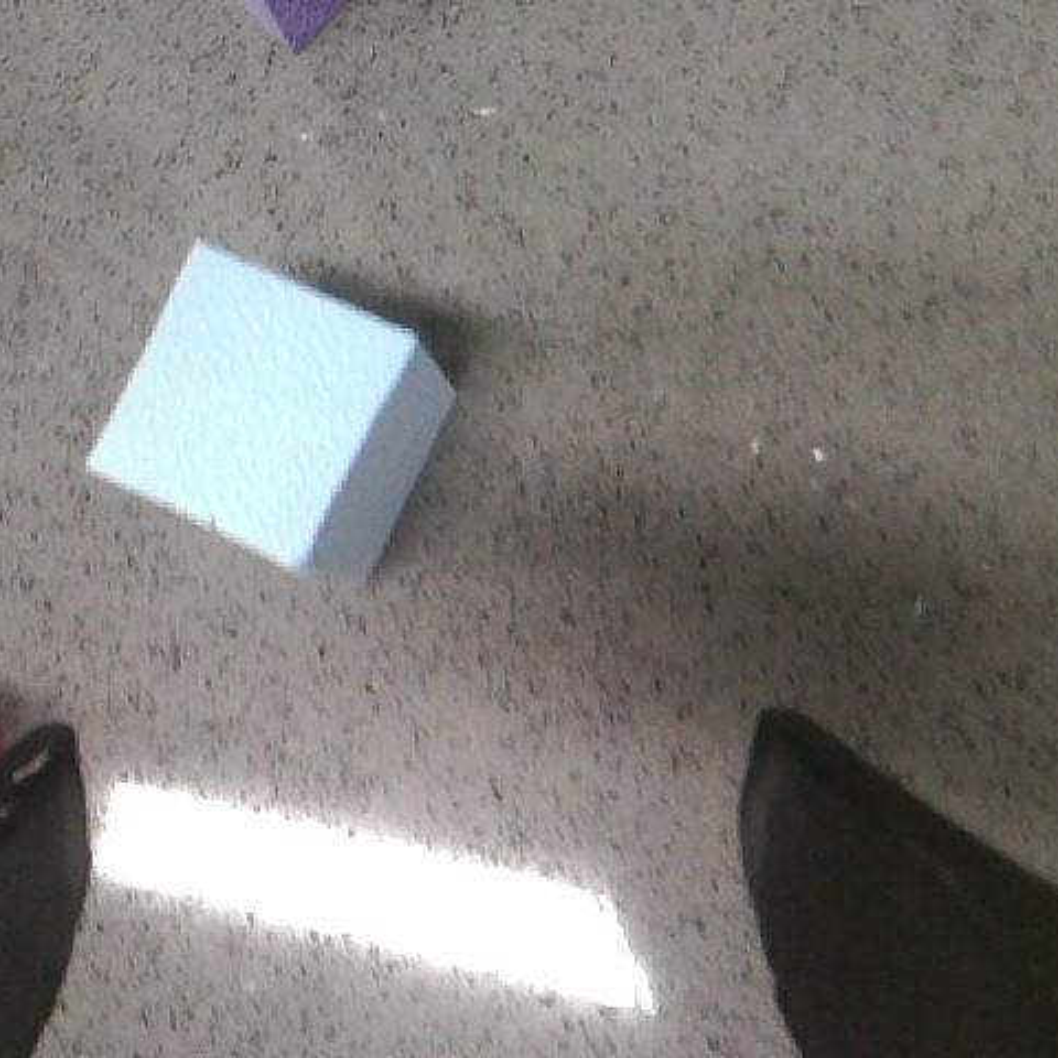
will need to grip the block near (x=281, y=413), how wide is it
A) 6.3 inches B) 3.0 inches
B) 3.0 inches
